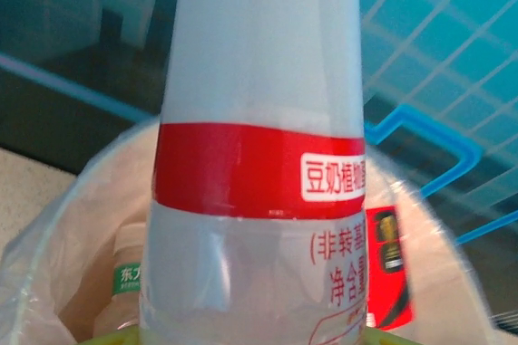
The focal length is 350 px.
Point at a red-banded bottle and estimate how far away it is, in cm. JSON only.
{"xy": [254, 227], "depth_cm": 5.6}
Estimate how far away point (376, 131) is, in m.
0.341
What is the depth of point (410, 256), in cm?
25.5
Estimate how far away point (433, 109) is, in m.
0.311
